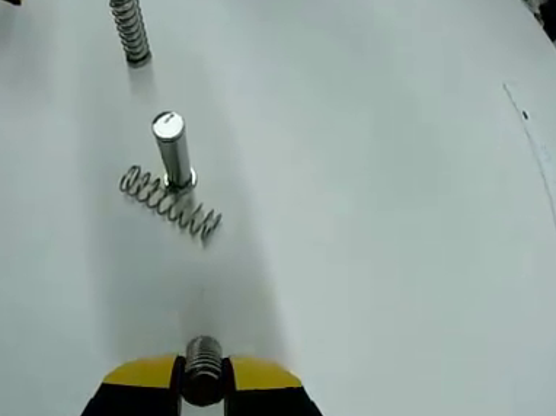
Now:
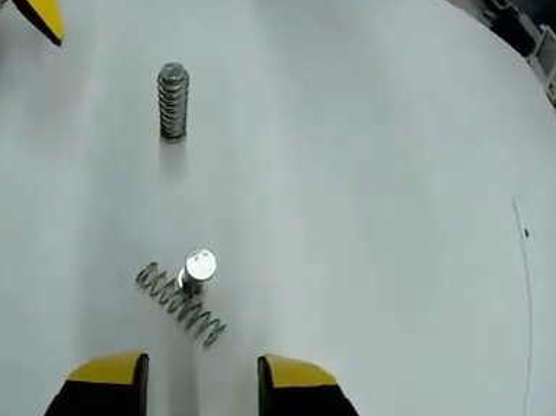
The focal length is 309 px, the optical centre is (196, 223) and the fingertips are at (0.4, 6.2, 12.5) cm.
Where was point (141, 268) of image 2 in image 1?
[123, 174]
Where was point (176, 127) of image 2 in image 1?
[139, 48]
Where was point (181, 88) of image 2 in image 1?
[132, 6]
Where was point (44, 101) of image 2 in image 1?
[16, 68]
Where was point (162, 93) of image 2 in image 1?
[117, 20]
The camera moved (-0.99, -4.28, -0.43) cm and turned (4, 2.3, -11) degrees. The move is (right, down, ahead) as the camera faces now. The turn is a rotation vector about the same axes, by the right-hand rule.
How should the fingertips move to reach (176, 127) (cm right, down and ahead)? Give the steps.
Same point in image 1: (139, 48)
Lens distortion: too large to triangulate
Estimated depth ≈ 17.5 cm
Right of the camera ≈ -1.2 cm
Down from the camera ≈ -5.7 cm
From the fingertips = (right, down, depth) − fingertips = (-1.2, -5.7, 17.5) − (0.4, 6.2, 12.5) = (-1.6, -11.9, 5.0) cm
Between the fingers? no
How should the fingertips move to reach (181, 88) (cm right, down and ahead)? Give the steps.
Same point in image 1: (132, 6)
Lens distortion: too large to triangulate
Estimated depth ≈ 14.2 cm
Right of the camera ≈ -0.8 cm
Down from the camera ≈ -6.7 cm
From the fingertips = (right, down, depth) − fingertips = (-0.8, -6.7, 14.2) − (0.4, 6.2, 12.5) = (-1.2, -12.9, 1.7) cm
Between the fingers? no
